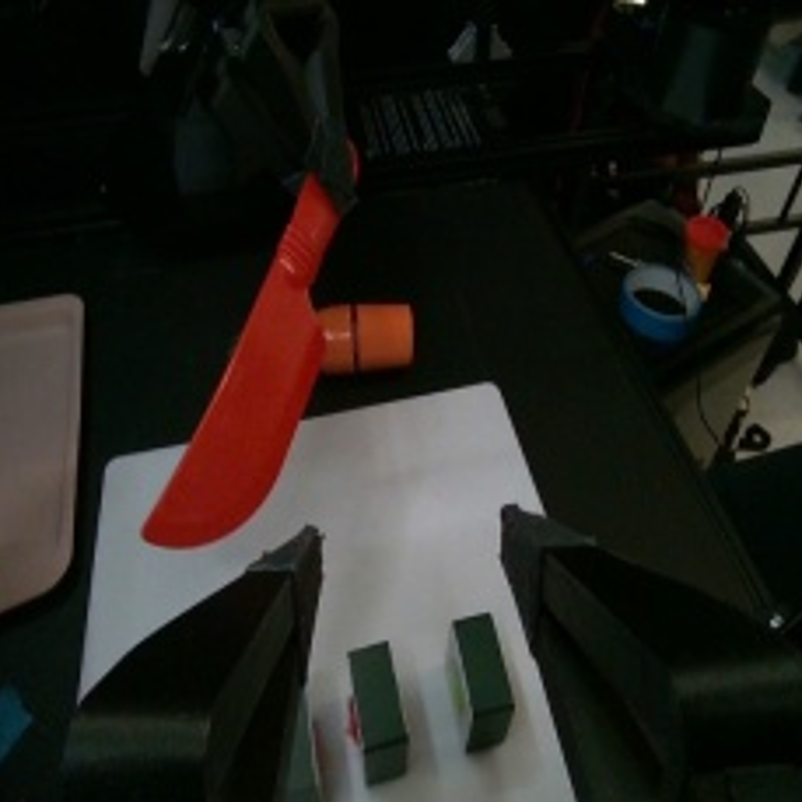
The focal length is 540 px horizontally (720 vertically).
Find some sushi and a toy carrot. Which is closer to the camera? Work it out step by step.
Sushi: at (379, 705), depth ≈ 22.8 cm
Toy carrot: at (369, 341), depth ≈ 34.8 cm
Comparison: 22.8 < 34.8
Closer to the camera: sushi
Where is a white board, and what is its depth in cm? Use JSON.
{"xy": [467, 474], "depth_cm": 32.6}
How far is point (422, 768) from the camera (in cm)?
24.5
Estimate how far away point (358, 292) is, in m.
0.415
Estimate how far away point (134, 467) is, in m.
0.334
